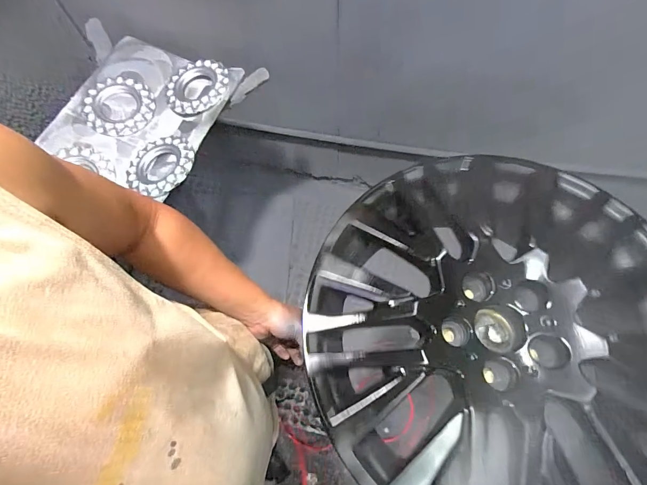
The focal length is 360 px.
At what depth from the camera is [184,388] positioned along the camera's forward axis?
28.9 centimetres

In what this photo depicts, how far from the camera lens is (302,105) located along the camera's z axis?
124.5 cm

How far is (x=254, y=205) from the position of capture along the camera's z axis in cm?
165.0

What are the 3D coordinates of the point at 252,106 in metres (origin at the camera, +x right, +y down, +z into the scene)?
(-0.259, -0.497, 1.307)

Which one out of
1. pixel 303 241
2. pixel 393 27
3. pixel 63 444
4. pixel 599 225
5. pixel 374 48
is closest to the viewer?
pixel 63 444

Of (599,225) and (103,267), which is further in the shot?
(599,225)

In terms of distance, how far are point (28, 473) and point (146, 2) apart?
127.3cm

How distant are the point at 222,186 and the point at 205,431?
4.780 ft

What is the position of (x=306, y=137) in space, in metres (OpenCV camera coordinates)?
(-0.066, -0.406, 1.380)

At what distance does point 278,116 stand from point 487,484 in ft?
4.04

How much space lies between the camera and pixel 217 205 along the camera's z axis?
1.66 m

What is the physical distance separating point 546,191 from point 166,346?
529 millimetres

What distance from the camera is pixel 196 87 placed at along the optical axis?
930 millimetres

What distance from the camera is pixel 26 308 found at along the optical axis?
19.3 cm

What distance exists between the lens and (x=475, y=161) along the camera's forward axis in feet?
1.73

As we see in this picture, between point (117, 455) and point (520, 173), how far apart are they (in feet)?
1.85

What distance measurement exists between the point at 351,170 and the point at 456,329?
3.651 feet

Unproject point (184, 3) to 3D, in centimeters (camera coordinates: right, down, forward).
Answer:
(-39.6, -68.2, 102.3)

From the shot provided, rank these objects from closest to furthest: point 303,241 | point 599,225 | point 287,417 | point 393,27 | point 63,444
1. point 63,444
2. point 599,225
3. point 393,27
4. point 287,417
5. point 303,241

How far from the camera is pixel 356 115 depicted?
1.20m

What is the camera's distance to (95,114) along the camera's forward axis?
0.88m

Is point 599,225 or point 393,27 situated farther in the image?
point 393,27

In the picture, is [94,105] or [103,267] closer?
[103,267]
